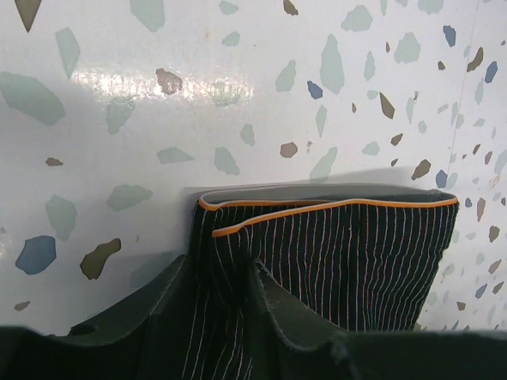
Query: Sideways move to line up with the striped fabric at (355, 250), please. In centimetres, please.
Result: right by 7.3cm
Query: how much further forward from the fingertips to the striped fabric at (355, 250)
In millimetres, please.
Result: approx. 24mm
